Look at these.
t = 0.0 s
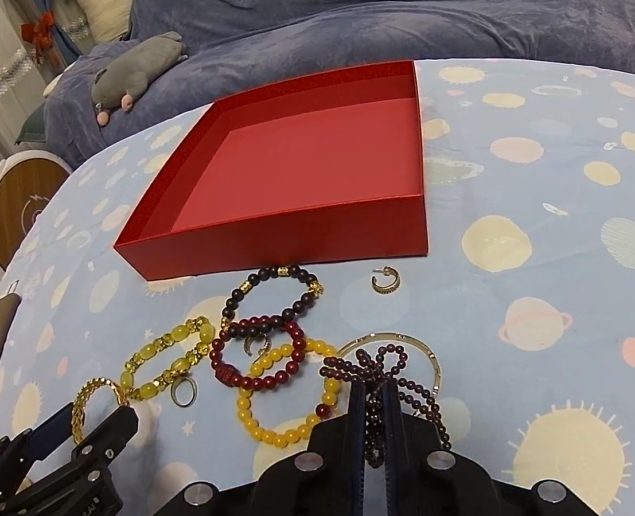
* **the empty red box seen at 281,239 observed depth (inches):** 9
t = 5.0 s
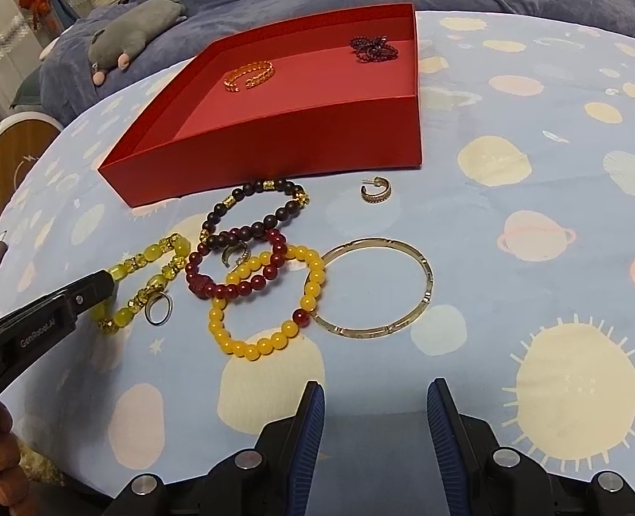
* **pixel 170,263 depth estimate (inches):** 8
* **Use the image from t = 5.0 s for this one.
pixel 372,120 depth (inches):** 7
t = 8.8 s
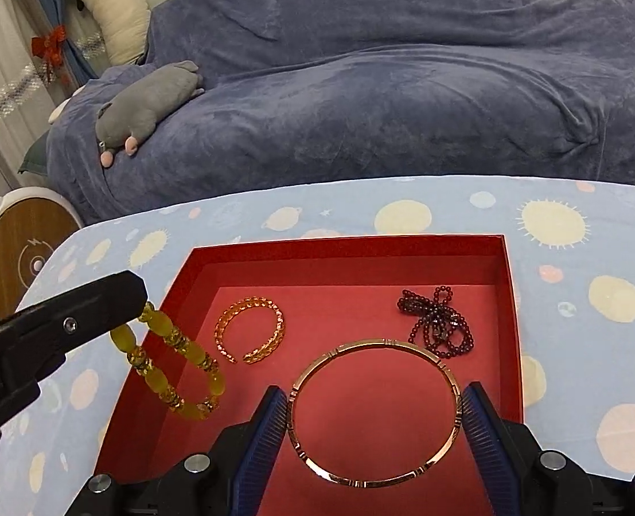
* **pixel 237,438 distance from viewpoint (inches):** 3
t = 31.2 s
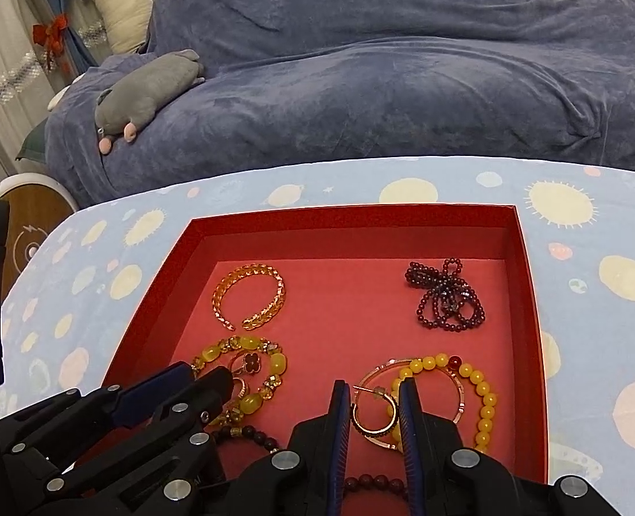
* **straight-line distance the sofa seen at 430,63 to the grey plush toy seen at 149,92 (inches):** 32
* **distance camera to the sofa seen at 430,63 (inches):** 27
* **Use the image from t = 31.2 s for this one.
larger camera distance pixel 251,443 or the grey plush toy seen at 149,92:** grey plush toy seen at 149,92
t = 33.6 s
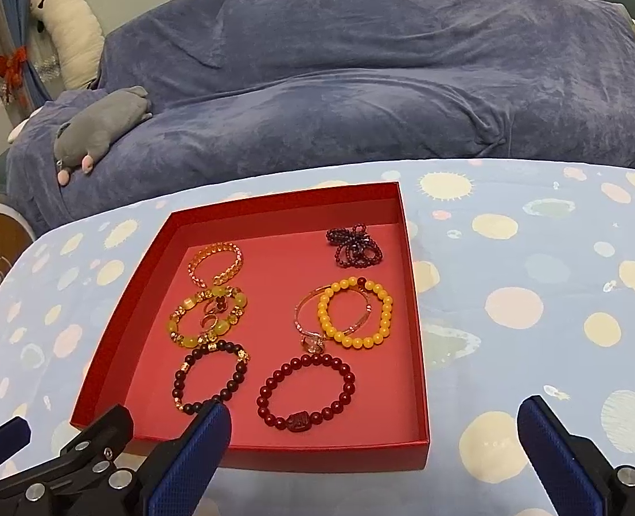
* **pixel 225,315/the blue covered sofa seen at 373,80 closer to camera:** pixel 225,315
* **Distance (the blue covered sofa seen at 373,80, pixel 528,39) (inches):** 23
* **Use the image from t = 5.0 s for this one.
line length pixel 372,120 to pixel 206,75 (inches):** 11
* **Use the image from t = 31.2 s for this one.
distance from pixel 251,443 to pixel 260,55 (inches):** 50
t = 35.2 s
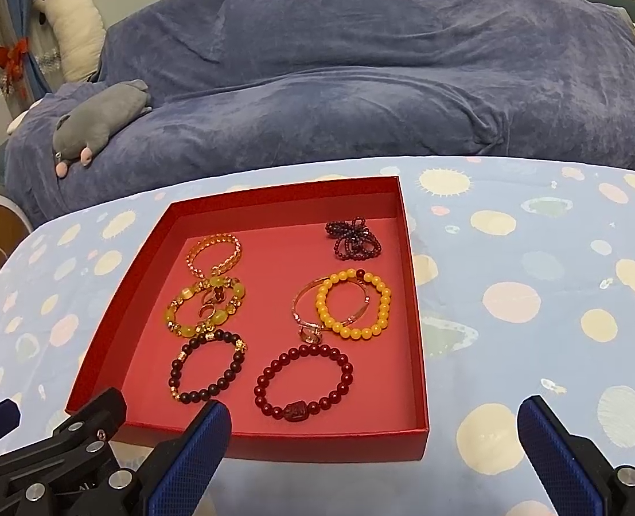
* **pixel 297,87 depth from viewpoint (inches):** 37
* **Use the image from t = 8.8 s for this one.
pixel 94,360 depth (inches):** 12
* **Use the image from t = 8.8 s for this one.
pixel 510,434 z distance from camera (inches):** 3
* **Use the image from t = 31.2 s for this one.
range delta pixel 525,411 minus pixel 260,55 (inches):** -39
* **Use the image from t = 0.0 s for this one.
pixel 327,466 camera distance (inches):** 3
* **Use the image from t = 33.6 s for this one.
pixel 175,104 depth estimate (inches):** 50
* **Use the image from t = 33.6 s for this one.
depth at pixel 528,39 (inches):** 34
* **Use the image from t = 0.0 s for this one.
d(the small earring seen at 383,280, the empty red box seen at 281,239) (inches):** 3
